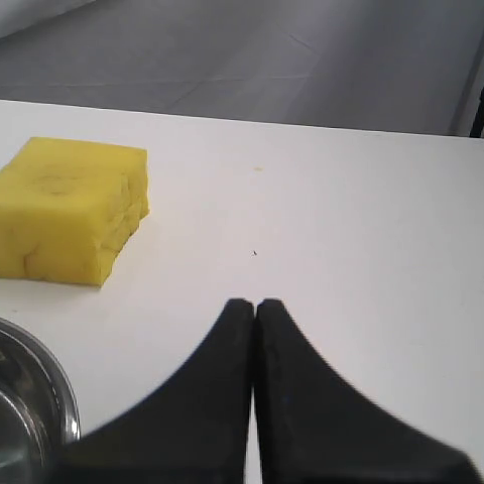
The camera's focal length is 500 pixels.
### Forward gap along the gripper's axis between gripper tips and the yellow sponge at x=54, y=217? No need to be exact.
Close to 24 cm.

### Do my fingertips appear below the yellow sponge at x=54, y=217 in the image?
Yes.

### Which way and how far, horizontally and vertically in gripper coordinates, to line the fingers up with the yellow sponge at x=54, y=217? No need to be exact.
The gripper should go 14 cm left and 5 cm down.

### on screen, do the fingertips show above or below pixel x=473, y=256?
The fingertips appear below pixel x=473, y=256 in the image.

